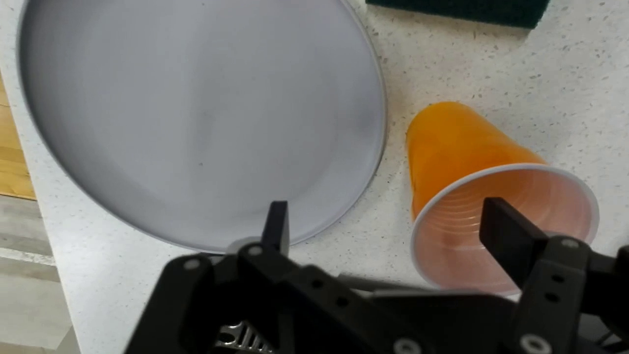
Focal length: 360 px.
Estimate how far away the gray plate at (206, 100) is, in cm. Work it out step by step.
Actual size ≈ 25.9 cm
Edge pixels: (37, 125), (385, 125)
Size in pixels = 385 - 37 = 348 px
Depth = focal length · actual size / size in pixels = 360 · 25.9 / 348 = 26.8 cm
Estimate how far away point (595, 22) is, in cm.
23.6
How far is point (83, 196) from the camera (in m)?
0.325
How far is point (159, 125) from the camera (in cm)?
28.5
